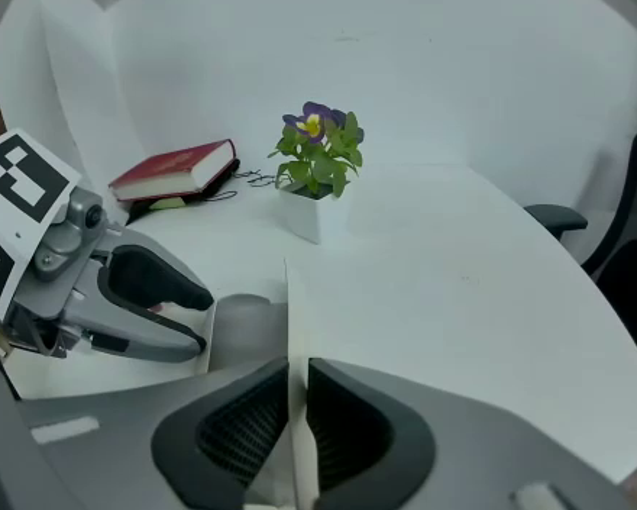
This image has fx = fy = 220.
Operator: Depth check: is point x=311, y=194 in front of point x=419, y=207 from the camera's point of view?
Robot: Yes.
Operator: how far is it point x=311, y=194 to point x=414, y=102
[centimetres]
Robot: 34.8 cm.
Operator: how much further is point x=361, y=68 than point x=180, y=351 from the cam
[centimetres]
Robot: 23.2 cm.
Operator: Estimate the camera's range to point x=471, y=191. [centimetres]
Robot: 35.1 cm.
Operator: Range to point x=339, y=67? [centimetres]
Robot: 36.2 cm.
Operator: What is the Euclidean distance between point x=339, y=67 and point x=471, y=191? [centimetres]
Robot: 34.9 cm.
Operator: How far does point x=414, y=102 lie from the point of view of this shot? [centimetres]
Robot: 39.1 cm.
